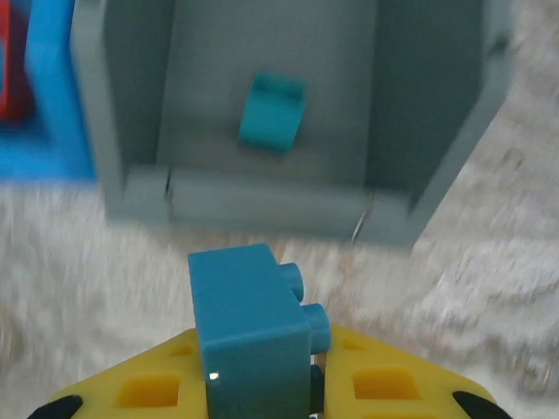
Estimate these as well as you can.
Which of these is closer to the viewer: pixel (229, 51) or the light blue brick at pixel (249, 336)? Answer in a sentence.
Of pixel (229, 51) and the light blue brick at pixel (249, 336), the shallower in depth is the light blue brick at pixel (249, 336).
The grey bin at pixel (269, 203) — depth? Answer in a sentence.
The range from the camera to the grey bin at pixel (269, 203) is 18.6 centimetres.
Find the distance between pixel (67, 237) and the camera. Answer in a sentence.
Relative to the camera, pixel (67, 237) sits at a depth of 22.7 centimetres.
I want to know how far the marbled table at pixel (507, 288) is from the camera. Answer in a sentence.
The marbled table at pixel (507, 288) is at a depth of 26.4 centimetres.
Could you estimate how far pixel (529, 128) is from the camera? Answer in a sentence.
From the lens, pixel (529, 128) is about 27.4 centimetres away.
